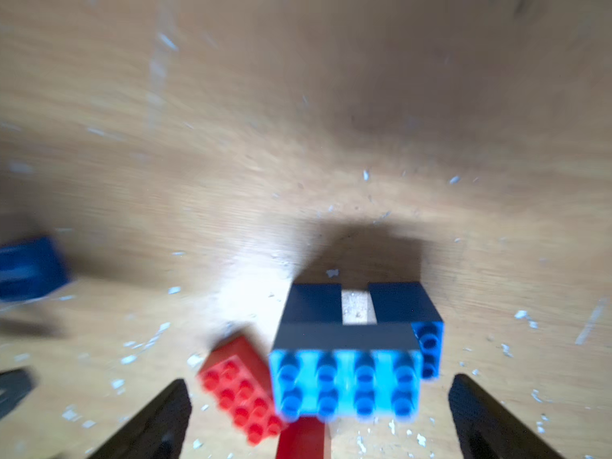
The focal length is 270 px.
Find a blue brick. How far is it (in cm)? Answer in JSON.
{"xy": [21, 269], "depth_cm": 15.3}
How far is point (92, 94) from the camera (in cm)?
14.1
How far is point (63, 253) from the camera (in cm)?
17.1
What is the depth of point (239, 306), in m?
0.174
